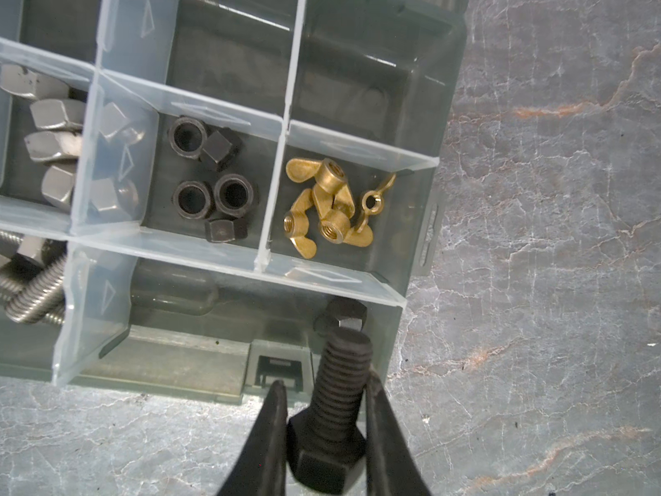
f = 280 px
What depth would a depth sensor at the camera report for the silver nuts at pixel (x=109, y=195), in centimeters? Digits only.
12.3

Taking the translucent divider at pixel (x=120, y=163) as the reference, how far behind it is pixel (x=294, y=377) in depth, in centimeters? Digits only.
3.7

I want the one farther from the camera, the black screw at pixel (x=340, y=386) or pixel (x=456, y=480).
pixel (x=456, y=480)

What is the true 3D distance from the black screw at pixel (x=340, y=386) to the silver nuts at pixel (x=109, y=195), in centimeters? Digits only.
12.7

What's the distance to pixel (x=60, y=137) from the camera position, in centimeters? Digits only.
13.0

